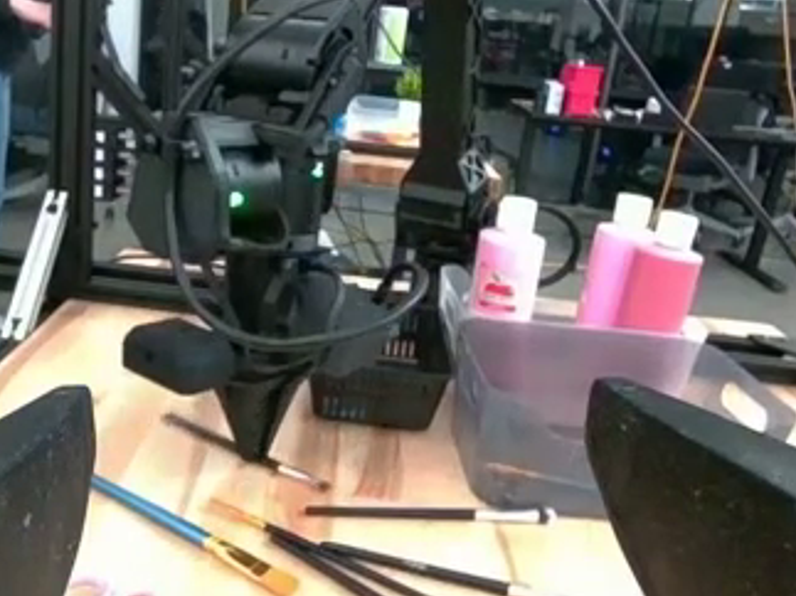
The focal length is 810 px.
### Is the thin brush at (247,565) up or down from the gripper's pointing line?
You'd move down.

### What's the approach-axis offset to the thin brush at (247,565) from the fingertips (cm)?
25.7 cm along the approach axis.

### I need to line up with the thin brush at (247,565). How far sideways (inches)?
From here, 1.3 in left.

